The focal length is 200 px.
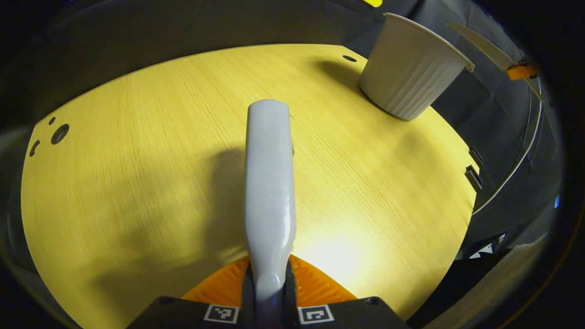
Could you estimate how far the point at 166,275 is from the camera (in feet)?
0.437

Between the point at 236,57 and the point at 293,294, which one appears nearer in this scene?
the point at 293,294

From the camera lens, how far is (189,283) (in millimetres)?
136

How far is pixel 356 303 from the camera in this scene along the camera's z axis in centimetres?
6.4

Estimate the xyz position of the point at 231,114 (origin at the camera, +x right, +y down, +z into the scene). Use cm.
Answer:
(-9.0, -8.6, 27.1)

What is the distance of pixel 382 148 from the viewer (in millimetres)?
315

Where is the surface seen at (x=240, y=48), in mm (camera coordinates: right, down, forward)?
(-128, -356, 419)

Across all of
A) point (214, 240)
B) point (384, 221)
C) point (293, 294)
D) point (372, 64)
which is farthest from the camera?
point (372, 64)

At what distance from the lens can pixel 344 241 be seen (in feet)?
0.678

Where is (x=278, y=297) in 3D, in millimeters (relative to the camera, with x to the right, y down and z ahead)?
(-5, 84, 84)

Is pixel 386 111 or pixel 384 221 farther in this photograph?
pixel 386 111

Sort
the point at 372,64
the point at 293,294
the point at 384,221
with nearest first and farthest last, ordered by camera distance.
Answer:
the point at 293,294
the point at 384,221
the point at 372,64

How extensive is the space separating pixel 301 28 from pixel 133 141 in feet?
1.811

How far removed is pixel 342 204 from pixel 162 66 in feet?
1.571

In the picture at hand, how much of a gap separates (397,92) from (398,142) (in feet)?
0.380

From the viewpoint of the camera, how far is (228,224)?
183 millimetres

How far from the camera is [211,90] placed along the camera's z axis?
0.293 metres

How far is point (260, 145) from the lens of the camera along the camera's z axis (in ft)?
0.434

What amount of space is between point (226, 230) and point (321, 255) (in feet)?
0.350

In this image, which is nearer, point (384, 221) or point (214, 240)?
point (214, 240)

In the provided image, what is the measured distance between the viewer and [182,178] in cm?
19.6

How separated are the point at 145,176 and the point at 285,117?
183 millimetres

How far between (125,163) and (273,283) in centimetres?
24.0
